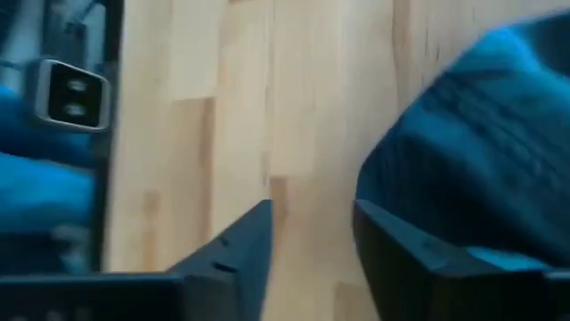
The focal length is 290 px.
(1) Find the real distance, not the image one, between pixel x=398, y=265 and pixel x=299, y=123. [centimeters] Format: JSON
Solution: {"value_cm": 13.3}
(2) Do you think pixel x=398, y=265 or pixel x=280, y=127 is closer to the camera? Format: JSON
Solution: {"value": "pixel x=398, y=265"}
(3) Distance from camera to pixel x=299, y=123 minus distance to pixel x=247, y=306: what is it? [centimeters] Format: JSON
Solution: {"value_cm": 12.7}
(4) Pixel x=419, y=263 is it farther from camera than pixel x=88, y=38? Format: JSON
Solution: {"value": false}
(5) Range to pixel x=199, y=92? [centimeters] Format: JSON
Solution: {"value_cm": 21.9}
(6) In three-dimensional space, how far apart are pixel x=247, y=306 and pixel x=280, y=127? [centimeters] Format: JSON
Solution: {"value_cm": 14.2}
